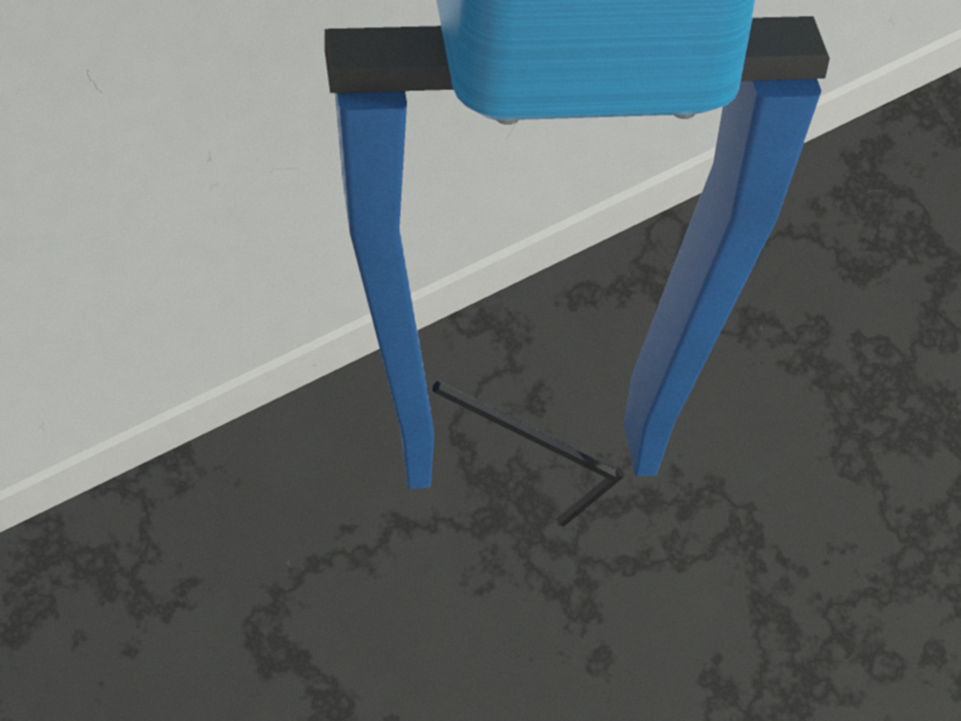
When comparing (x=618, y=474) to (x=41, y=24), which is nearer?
(x=618, y=474)

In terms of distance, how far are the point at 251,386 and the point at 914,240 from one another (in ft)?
3.42

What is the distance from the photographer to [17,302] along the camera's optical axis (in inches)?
27.75

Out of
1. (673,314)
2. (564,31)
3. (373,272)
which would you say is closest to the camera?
(564,31)

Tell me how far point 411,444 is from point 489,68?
122 mm

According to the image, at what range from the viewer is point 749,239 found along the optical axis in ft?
1.53

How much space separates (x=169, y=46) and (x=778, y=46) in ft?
1.11

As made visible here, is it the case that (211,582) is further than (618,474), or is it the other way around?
(211,582)

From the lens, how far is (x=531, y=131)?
0.73m

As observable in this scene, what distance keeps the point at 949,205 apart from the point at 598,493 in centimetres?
119.2

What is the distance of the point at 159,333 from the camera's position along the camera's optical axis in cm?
70.1

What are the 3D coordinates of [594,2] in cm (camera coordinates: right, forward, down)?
(2.0, 39.6, -6.3)

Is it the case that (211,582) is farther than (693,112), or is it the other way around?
(211,582)

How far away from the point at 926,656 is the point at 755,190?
1.15 m

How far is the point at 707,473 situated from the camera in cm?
159.8

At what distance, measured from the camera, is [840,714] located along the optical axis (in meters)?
1.54

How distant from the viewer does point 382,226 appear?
451mm

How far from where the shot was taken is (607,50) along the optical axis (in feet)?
1.33

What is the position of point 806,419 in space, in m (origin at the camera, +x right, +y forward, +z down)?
(0.235, 1.613, 0.042)

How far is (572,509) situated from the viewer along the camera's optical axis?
1.765ft

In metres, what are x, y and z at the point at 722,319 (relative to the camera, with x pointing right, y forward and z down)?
(0.052, 0.485, -0.009)

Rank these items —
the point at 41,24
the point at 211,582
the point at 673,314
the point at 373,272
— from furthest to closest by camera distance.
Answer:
the point at 211,582, the point at 41,24, the point at 673,314, the point at 373,272
